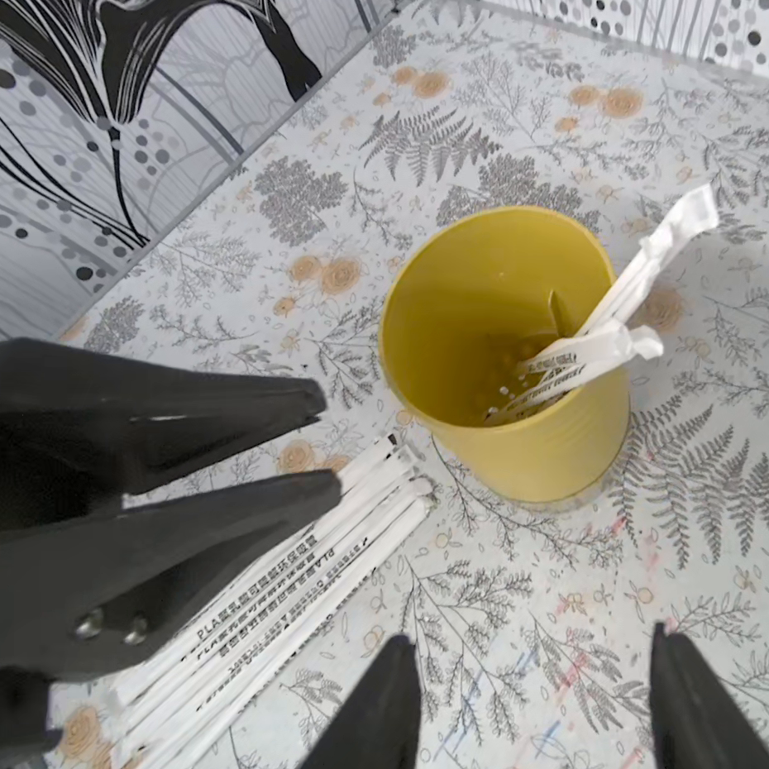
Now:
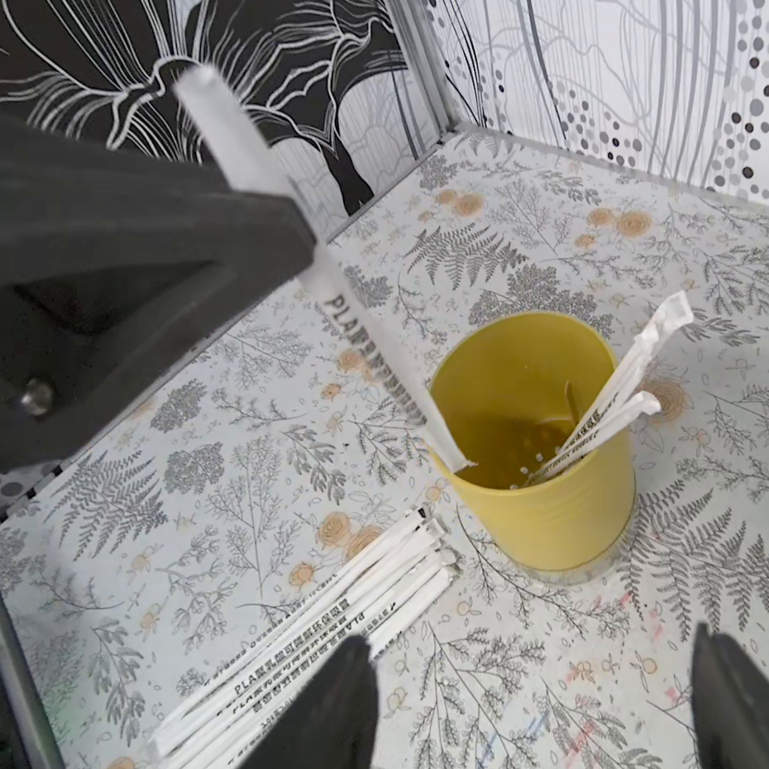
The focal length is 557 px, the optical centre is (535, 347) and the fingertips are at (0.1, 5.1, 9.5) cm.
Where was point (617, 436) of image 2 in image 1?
[609, 372]
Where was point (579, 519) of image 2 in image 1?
[566, 452]
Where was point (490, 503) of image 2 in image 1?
[468, 441]
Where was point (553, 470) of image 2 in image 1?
[536, 400]
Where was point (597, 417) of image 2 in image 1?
[590, 336]
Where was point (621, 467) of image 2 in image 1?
[617, 391]
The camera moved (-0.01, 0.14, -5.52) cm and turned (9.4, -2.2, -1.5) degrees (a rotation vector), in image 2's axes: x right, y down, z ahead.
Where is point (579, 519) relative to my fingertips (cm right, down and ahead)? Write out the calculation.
Same point in image 1: (566, 452)
Lens distortion: small, but non-square pixels can throw off triangulation
Estimated depth ≈ 31.1 cm
Right of the camera ≈ 2.4 cm
Down from the camera ≈ 9.0 cm
Offset = (right, down, depth) − fingertips = (2.4, 9.0, 31.1) − (0.1, 5.1, 9.5) = (2.3, 3.9, 21.6) cm
Is that point where the fingertips would close? no
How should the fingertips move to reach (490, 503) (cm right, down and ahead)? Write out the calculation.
Same point in image 1: (468, 441)
Lens distortion: small, but non-square pixels can throw off triangulation
Estimated depth ≈ 28.9 cm
Right of the camera ≈ -2.3 cm
Down from the camera ≈ 7.6 cm
Offset = (right, down, depth) − fingertips = (-2.3, 7.6, 28.9) − (0.1, 5.1, 9.5) = (-2.4, 2.5, 19.4) cm
Is that point where the fingertips would close? no
